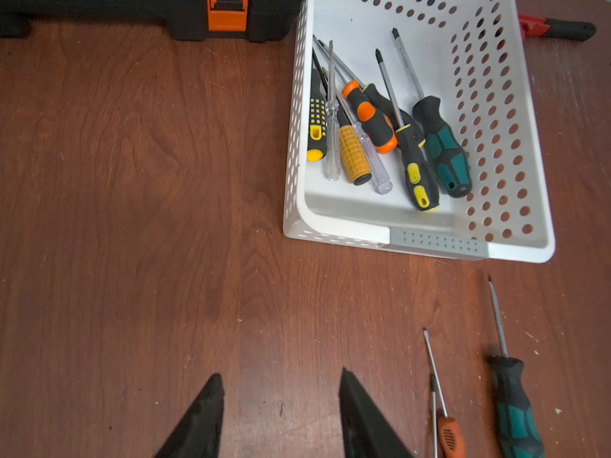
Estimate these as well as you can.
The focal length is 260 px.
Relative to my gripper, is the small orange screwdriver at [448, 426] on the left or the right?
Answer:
right
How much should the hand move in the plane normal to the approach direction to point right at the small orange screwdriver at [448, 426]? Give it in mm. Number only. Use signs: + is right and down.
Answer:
[145, 154]
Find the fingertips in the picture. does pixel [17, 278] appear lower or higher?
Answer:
Higher.
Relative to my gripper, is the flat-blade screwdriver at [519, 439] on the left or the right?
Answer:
right
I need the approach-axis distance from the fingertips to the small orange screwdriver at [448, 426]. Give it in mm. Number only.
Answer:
66
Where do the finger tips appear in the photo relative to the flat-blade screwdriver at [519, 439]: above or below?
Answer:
Above.
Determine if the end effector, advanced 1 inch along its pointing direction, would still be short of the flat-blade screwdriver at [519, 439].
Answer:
Yes.
